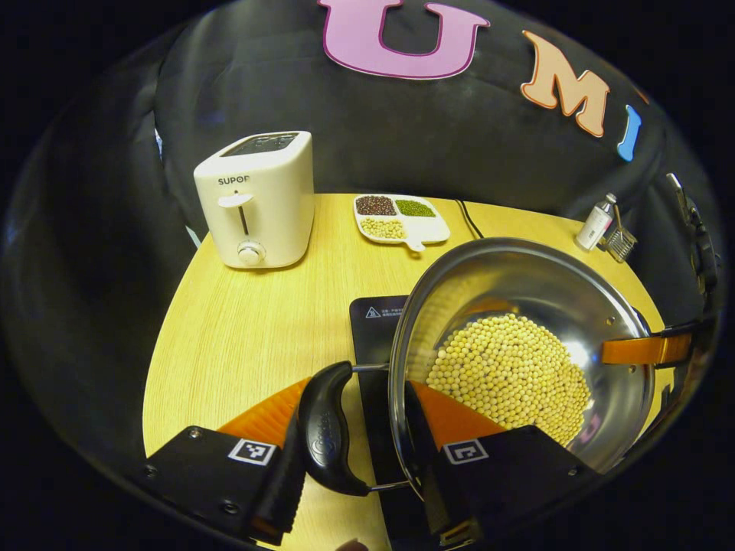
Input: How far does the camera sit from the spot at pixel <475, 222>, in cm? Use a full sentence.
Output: The picture puts the spot at pixel <475, 222> at a depth of 44.5 centimetres.
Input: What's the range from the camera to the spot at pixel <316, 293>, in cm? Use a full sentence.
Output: The spot at pixel <316, 293> has a depth from the camera of 28.0 centimetres.
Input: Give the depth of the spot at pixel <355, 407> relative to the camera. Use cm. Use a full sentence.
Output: The spot at pixel <355, 407> sits 18.2 centimetres from the camera.
